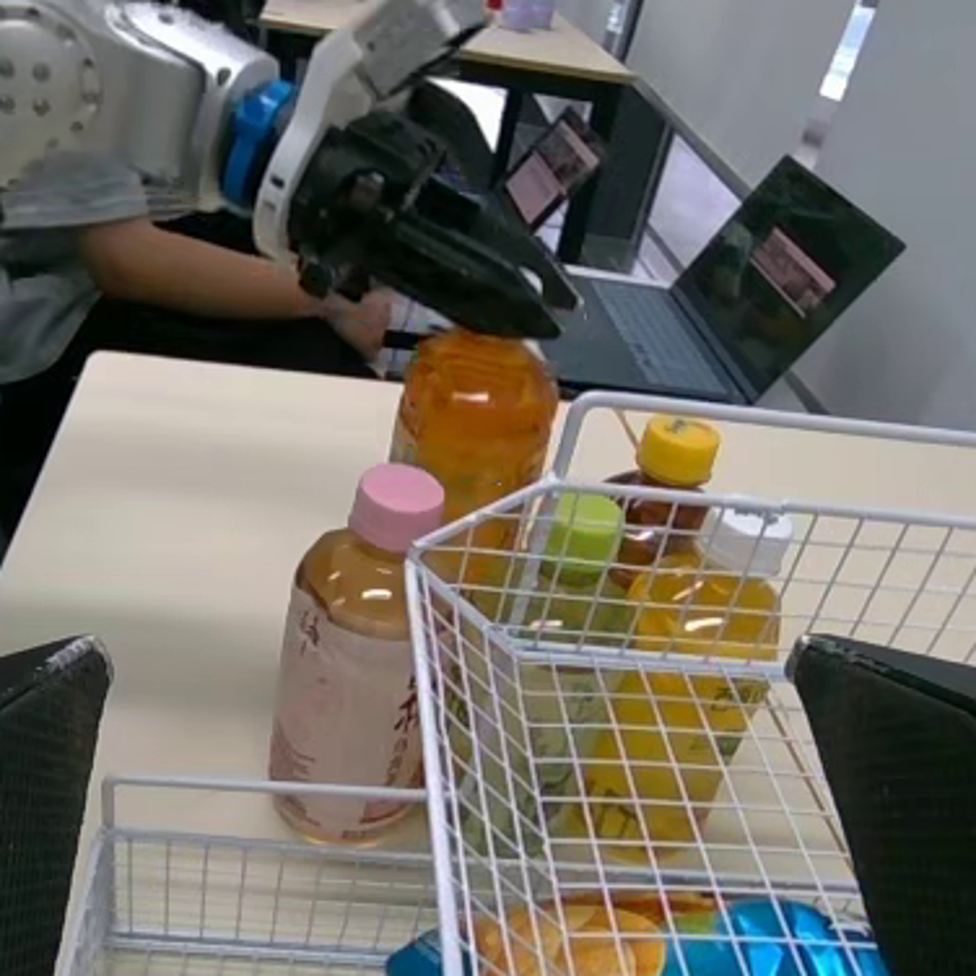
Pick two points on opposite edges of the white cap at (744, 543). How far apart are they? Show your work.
True size: about 2.8 cm
Endpoints: (701, 538), (786, 548)
Size in pixels = sqrt((786 - 701)^2 + (548 - 538)^2) = 86 px
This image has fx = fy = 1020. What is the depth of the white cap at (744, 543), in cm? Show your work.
Distance from the camera = focal length * true size / size in pixels = 1020 * 2.8 / 86 = 33.2 cm
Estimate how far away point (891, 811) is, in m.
0.09
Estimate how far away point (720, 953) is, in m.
0.26
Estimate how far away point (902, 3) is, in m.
1.10
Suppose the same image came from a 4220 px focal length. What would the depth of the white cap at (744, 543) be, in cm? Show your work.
Distance from the camera = focal length * true size / size in pixels = 4220 * 2.8 / 86 = 137.4 cm
